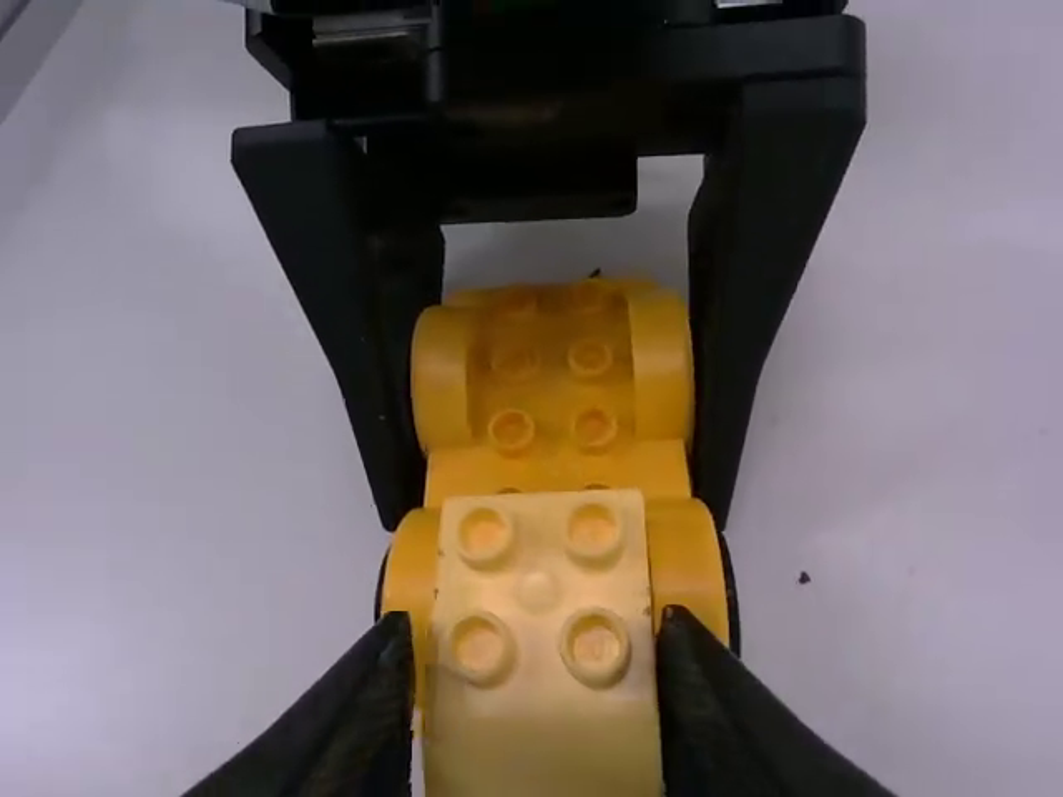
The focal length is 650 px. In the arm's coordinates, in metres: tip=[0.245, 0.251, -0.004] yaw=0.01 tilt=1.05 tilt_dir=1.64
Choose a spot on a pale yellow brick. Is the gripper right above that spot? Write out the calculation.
Pale yellow brick: pixel (540, 681)
Spot straight below the gripper: (538, 644)
Gap right in the picture ~ 0.000 m
Gap up in the picture ~ -0.006 m
Picture right, in the arm's axes = (cos(yaw), sin(yaw)) = (cos(0.01), sin(0.01)) = (1.000, 0.010)
Picture up, in the arm's axes = (-sin(yaw), cos(yaw)) = (-0.010, 1.000)
Move = gap right * picture right + gap up * picture up = 0.000 * (1.000, 0.010) + (-0.006) * (-0.010, 1.000) = (0.000, -0.006) m
Goal = tip + move = (0.245, 0.251) + (0.000, -0.006) = (0.245, 0.245) m
Distance to move = sqrt(0.000**2 + (-0.006)**2) = 0.006 m
Lined up (within 0.02 m)? 0.006 < 0.02, so yes
